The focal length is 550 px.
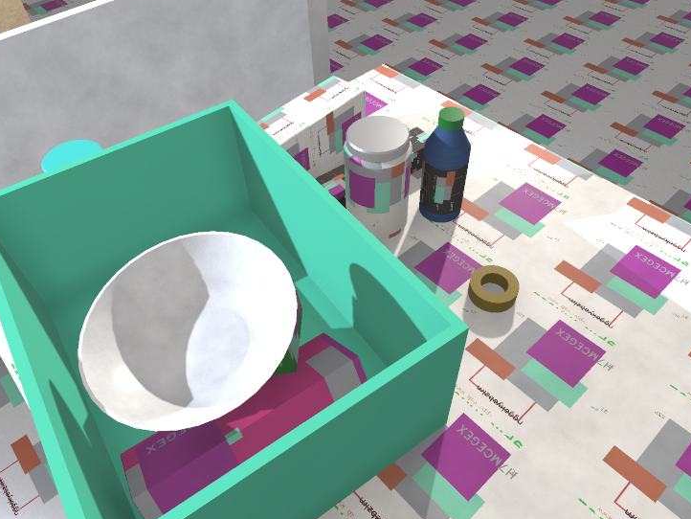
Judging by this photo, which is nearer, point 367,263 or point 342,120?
point 367,263

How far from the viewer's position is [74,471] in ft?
1.245

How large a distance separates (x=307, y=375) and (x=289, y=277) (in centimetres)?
9.5

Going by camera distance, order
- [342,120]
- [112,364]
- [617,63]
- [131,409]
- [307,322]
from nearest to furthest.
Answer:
[131,409] < [112,364] < [307,322] < [342,120] < [617,63]

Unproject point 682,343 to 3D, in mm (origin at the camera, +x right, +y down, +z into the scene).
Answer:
(370, 92, 608)

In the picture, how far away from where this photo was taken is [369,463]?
0.493 meters

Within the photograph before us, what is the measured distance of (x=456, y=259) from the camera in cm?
70.0

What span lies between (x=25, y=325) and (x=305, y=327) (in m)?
0.281

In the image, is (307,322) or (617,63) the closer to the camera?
(307,322)

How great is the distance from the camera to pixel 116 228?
0.655m

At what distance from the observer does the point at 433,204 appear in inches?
28.45

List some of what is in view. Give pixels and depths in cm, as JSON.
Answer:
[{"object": "bowl", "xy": [187, 331], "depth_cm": 50.2}, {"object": "bottle", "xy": [445, 168], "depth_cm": 67.3}, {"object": "jar", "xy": [378, 173], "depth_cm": 63.4}]

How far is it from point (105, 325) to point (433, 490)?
331mm

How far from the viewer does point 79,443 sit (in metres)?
0.443

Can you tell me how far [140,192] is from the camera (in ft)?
2.114

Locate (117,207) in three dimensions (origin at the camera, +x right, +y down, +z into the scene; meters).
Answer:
(-0.264, -0.060, 0.638)

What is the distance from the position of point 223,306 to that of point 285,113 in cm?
35.2

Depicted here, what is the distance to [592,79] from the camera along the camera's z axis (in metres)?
2.394
